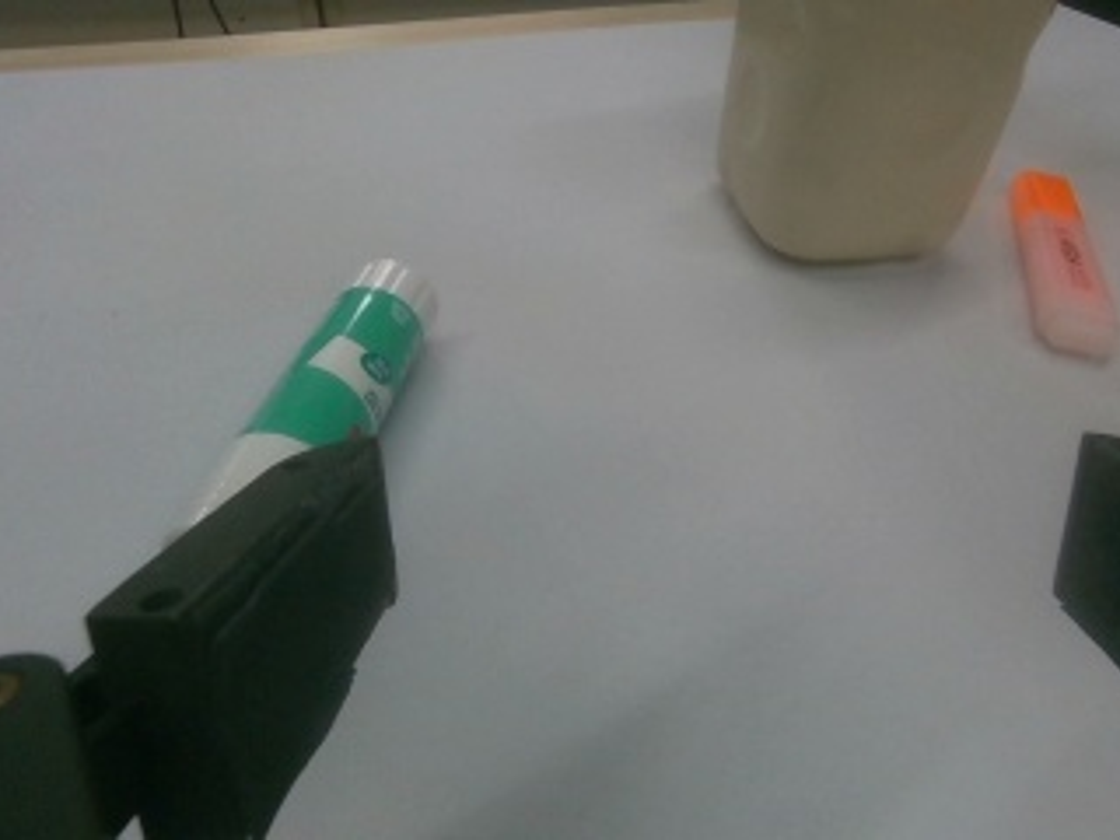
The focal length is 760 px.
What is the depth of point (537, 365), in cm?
22.3
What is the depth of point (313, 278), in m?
0.241
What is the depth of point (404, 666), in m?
0.154
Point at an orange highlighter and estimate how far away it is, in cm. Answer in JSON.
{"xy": [1076, 323], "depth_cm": 24.9}
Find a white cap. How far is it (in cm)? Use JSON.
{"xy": [386, 274], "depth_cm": 20.8}
